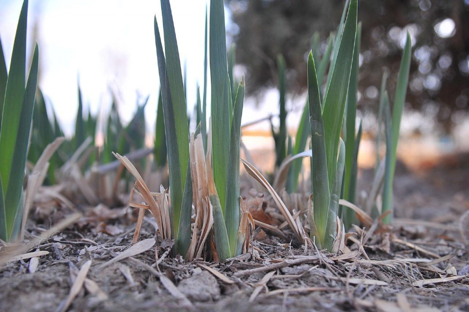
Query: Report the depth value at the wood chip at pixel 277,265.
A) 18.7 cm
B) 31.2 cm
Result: B
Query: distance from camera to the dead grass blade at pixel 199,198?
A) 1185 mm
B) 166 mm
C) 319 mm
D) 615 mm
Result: C
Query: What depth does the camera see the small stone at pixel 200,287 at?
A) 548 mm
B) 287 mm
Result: B
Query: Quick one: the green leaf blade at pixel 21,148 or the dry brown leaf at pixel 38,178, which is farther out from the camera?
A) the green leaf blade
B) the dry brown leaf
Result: B
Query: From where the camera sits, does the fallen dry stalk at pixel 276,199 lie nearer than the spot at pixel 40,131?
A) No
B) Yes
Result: B
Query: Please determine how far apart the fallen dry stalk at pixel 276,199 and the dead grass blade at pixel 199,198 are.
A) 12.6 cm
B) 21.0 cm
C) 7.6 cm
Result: C
